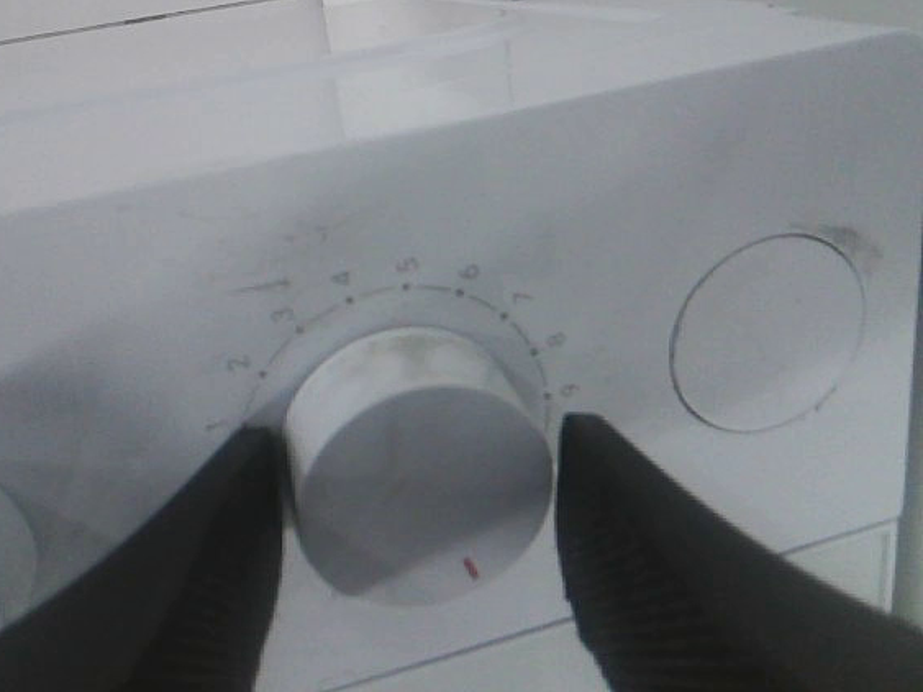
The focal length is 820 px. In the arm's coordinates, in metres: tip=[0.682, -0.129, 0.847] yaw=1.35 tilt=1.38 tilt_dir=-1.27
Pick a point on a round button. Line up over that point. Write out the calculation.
Round button: pixel (768, 332)
Spot straight below the gripper: (401, 482)
Error right in the picture ≈ -0.010 m, after correcting for the viewing angle (in raw pixels, the point is right of the landing spot)
Error up in the picture ≈ 0.004 m
Picture right, in the arm's axes = (cos(yaw), sin(yaw)) = (cos(1.35), sin(1.35)) = (0.219, 0.976)
Picture up, in the arm's axes = (-sin(yaw), cos(yaw)) = (-0.976, 0.219)
Move = error right × picture right + error up × picture up = -0.010 × (0.219, 0.976) + 0.004 × (-0.976, 0.219) = (-0.006, -0.009) m
Goal = tip + move = (0.682, -0.129) + (-0.006, -0.009) = (0.676, -0.138) m
Length of the move = √((-0.006)² + (-0.009)²) = 0.011 m
Lined up to begin with (within 0.02 m)? 0.011 < 0.02, so yes
